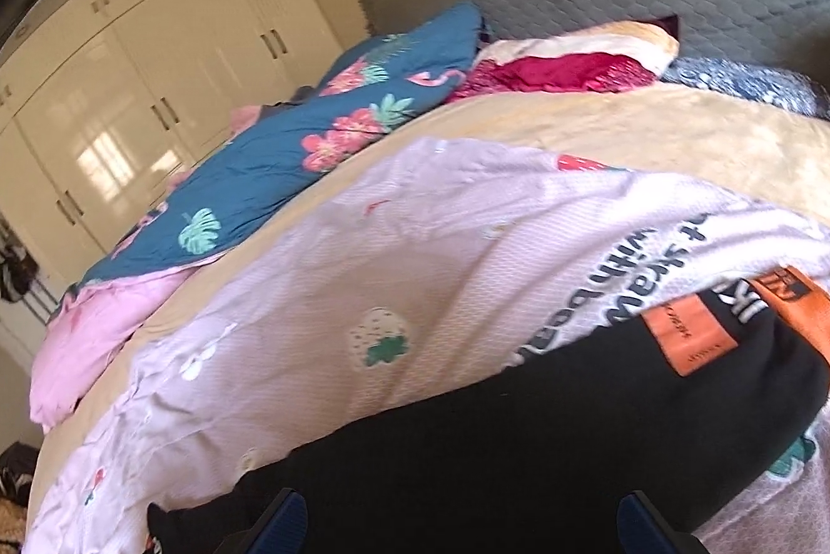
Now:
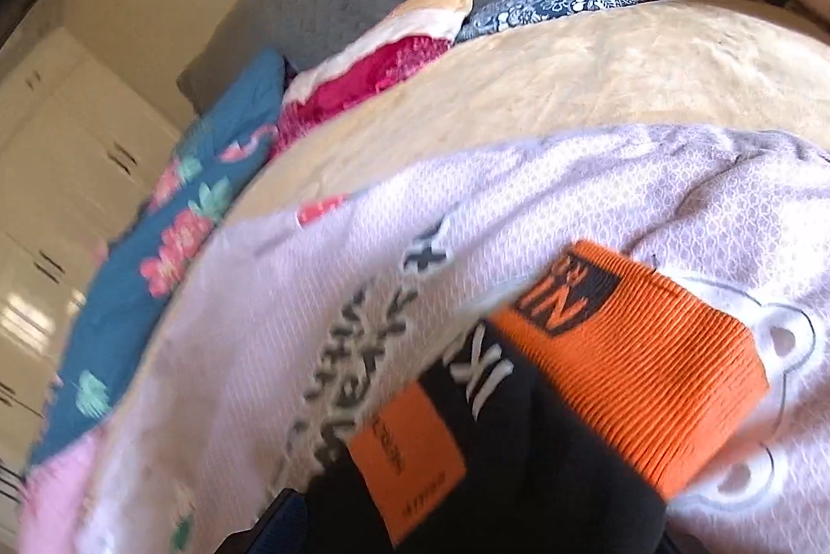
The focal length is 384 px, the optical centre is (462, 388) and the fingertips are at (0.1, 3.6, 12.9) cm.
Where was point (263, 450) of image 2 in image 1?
[539, 300]
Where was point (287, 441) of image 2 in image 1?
[569, 300]
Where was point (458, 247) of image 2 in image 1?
[714, 238]
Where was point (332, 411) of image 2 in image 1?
[626, 292]
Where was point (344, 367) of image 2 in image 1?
[634, 270]
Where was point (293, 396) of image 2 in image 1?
[575, 274]
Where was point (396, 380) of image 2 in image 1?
[676, 290]
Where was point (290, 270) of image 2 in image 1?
[562, 194]
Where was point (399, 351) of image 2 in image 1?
[678, 276]
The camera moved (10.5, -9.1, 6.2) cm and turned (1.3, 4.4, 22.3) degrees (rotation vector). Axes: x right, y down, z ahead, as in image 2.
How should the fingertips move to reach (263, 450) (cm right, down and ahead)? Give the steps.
Match in image 1: (539, 300)
Lens distortion: too large to triangulate
Depth by eye ~ 16.9 cm
Right of the camera ~ -9.8 cm
Down from the camera ~ 3.1 cm
Offset = (right, down, depth) - fingertips = (-9.8, 3.1, 16.9) - (0.1, 3.6, 12.9) = (-9.9, -0.5, 4.0) cm
Between the fingers? no
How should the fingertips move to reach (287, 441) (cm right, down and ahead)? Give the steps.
Match in image 1: (569, 300)
Lens distortion: too large to triangulate
Depth by eye ~ 16.2 cm
Right of the camera ~ -8.0 cm
Down from the camera ~ 2.4 cm
Offset = (right, down, depth) - fingertips = (-8.0, 2.4, 16.2) - (0.1, 3.6, 12.9) = (-8.1, -1.2, 3.3) cm
Between the fingers? no
